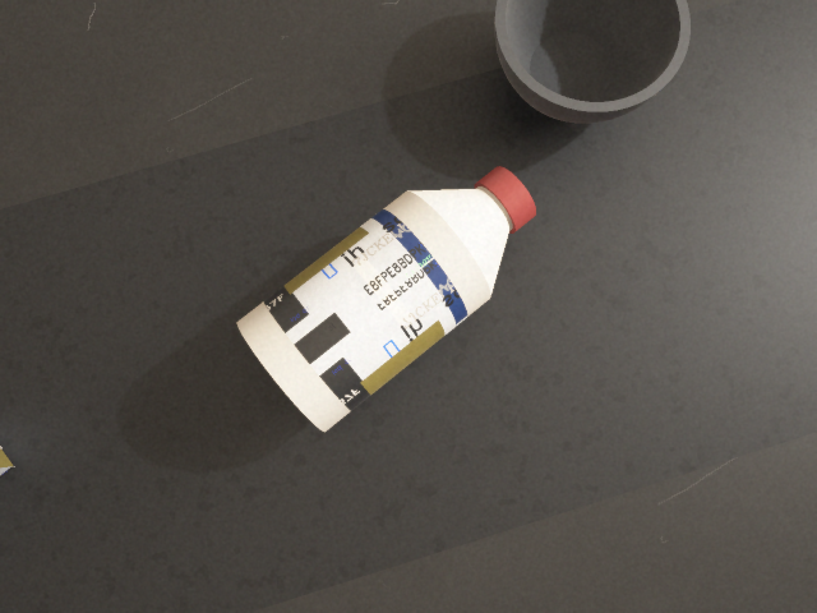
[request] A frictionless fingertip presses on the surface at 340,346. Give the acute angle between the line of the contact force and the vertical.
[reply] 19°
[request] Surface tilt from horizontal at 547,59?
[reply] 0°
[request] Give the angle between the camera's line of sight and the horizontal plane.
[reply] 80°
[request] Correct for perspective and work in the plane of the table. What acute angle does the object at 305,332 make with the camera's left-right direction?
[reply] 39°
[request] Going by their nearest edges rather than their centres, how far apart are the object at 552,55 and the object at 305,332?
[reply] 3.7 centimetres
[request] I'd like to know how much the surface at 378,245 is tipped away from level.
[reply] 26°
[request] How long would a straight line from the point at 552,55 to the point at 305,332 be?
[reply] 21.1 centimetres
